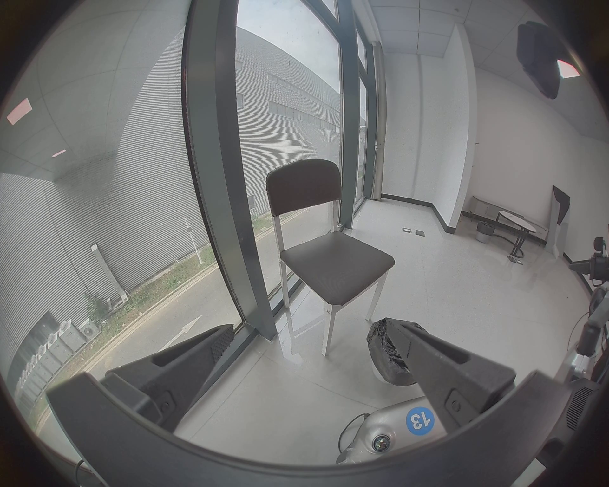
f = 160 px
depth difference (pixel column 370, row 222 farther than pixel column 249, row 104) - 150.4 centimetres.
pixel column 358, row 358 observed depth - 67.2 centimetres.
depth to pixel column 226, row 175 - 37.0 centimetres.
distance between pixel column 370, row 222 and pixel column 245, row 382 - 203.2 centimetres.
extra camera distance pixel column 368, row 104 compared to pixel column 245, row 382 - 154.9 centimetres.
pixel column 365, row 363 camera distance - 64.5 centimetres.
